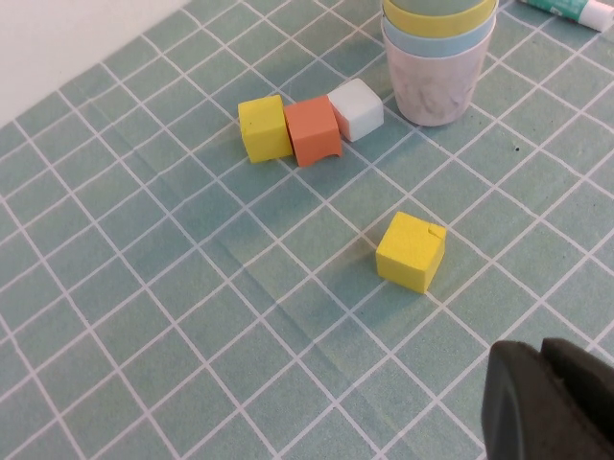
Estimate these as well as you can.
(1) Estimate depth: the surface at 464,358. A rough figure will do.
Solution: 369 mm
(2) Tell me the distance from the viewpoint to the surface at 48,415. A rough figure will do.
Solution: 390 mm
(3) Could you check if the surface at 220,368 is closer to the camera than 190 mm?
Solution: nope
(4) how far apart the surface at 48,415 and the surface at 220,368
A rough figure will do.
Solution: 118 mm
